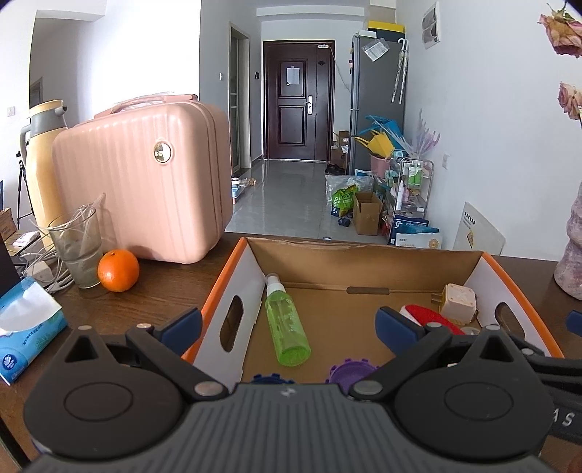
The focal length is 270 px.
**Question:** Given 0.84 m, is the spot at <389, 25> nearer the camera than that? Return a boolean.
**Answer:** False

**Question:** Would the spot at <426, 41> be farther from the viewpoint than the spot at <206, 58>? Return a boolean.
**Answer:** False

**Question:** What depth would a depth sensor at the camera report for the spot at <331, 117>?
**Answer:** 4.10 m.

**Question:** camera to the spot at <234, 32> distance pls
**Answer:** 2.69 m.

